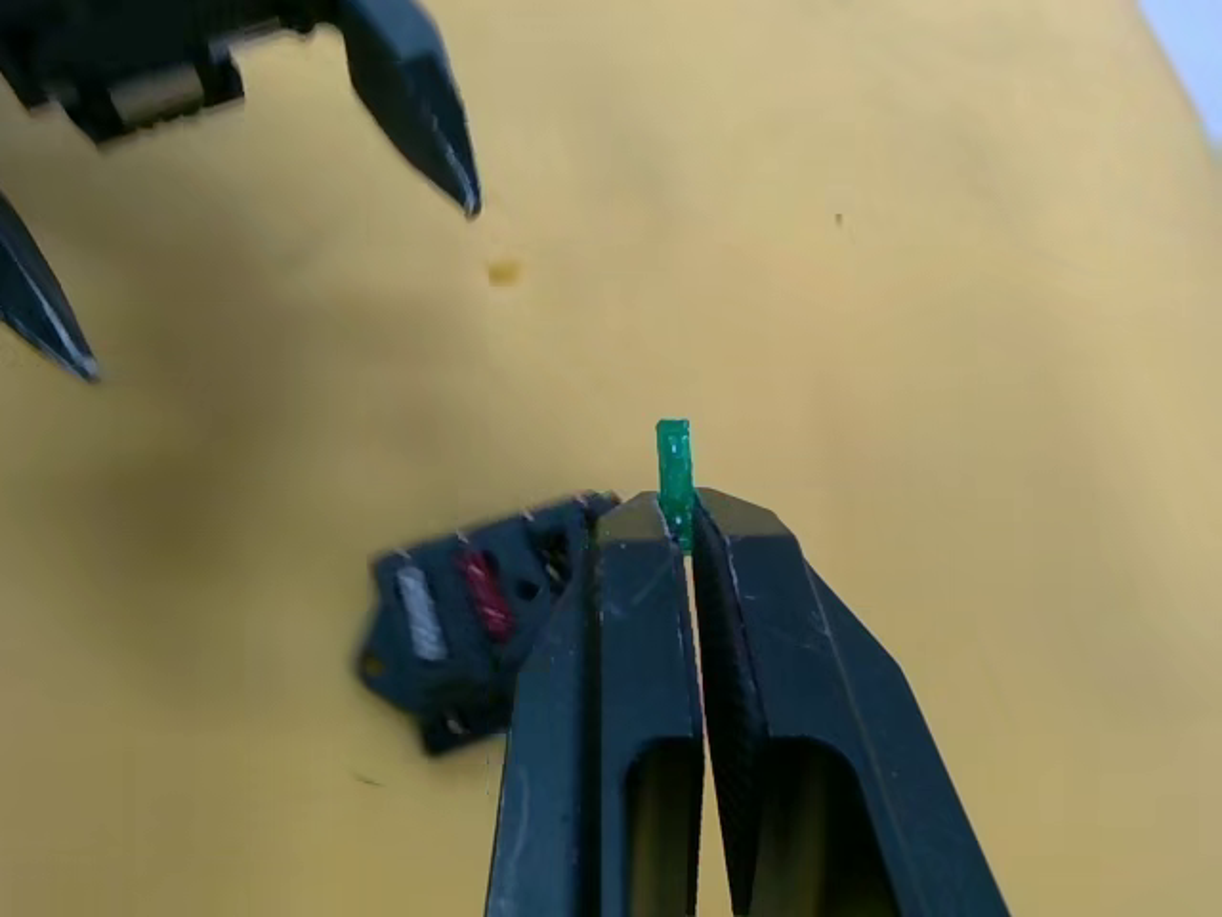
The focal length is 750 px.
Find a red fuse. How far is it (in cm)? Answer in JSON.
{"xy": [489, 602], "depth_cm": 18.7}
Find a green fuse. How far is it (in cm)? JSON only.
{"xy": [676, 495], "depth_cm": 9.4}
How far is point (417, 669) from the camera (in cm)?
17.8
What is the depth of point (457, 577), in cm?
18.9
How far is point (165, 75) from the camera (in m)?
0.166
